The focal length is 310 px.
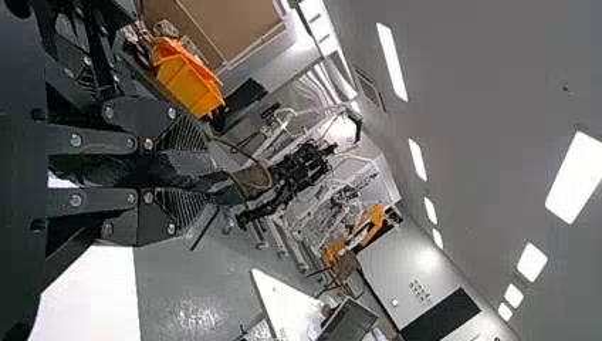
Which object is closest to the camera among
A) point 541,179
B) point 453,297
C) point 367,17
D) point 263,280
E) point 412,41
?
point 263,280

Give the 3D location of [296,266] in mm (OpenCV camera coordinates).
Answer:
(-138, 1367, 4324)

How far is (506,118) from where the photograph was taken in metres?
2.90

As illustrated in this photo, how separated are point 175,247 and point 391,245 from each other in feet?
22.65

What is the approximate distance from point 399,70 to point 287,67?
92.33 inches

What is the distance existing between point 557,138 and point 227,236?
3.01 metres

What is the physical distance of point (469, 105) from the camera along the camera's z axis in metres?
3.31

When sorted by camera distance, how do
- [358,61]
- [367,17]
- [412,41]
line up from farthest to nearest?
[358,61]
[367,17]
[412,41]

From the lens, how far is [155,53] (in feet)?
4.40

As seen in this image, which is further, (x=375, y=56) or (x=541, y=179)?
(x=375, y=56)

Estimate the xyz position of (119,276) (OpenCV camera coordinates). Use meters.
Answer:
(-0.271, 0.157, 0.445)

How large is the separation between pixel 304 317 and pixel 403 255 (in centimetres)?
752.5

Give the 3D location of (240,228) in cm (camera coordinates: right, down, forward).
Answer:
(-72.3, 65.5, 342.1)

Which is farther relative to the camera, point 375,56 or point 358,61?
point 358,61

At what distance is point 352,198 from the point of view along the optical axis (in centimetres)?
446.3

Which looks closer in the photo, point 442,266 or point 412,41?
point 412,41

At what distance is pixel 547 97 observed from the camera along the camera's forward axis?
7.607ft

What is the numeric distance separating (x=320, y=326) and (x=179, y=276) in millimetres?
1146

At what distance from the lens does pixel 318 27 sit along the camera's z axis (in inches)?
204.06

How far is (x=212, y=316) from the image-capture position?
6.632 feet

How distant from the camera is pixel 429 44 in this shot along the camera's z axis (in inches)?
127.32

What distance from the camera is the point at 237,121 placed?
537.5 centimetres

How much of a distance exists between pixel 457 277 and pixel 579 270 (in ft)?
15.59
